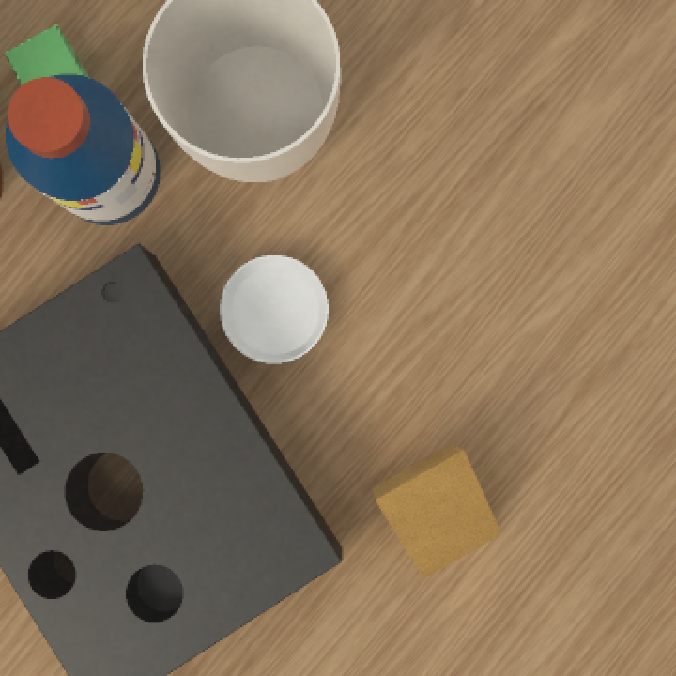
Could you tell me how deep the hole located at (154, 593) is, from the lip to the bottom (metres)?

0.030

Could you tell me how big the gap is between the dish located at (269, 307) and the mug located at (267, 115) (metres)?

0.035

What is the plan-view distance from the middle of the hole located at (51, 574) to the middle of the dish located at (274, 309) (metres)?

0.156

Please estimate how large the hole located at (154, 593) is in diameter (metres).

0.026

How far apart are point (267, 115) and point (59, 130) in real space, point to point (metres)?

0.145

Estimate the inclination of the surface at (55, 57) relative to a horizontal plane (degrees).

0

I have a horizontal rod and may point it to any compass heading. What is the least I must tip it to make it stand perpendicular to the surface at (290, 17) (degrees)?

4

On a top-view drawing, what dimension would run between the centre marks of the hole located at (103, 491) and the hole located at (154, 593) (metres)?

0.051

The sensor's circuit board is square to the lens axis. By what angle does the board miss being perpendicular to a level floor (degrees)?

87

